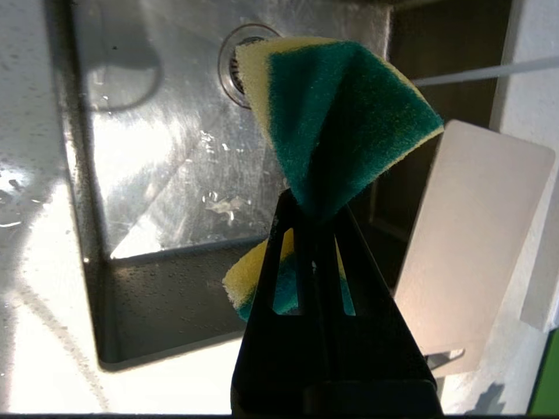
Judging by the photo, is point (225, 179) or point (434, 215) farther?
point (225, 179)

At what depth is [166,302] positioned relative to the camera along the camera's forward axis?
451mm

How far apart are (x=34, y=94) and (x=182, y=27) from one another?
0.28 meters

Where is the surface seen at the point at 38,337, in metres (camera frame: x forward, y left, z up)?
(0.283, 0.183, -0.098)

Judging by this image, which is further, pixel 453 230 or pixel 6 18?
pixel 453 230

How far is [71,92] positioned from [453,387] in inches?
27.52

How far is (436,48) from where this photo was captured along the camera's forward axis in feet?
1.78

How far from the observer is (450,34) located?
0.52m

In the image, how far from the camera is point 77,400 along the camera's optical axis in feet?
1.02

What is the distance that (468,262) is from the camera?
52.1 centimetres

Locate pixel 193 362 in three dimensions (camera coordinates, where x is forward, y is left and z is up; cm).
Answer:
(37.2, 8.5, -15.3)

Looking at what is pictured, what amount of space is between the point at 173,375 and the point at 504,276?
500 millimetres

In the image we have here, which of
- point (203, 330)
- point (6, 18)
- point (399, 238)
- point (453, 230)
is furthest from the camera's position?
point (399, 238)

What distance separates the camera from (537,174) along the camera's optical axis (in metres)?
0.54

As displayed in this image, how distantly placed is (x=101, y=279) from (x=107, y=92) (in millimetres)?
231

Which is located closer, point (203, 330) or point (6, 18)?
point (6, 18)

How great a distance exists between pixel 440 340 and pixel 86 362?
18.30 inches

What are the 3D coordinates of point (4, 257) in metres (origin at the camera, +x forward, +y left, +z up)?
(0.261, 0.192, -0.034)

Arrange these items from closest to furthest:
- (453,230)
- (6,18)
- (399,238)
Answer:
1. (6,18)
2. (453,230)
3. (399,238)

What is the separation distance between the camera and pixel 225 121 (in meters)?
0.55

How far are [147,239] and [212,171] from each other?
0.14m

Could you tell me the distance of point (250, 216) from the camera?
0.60 meters

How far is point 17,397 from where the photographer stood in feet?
0.92
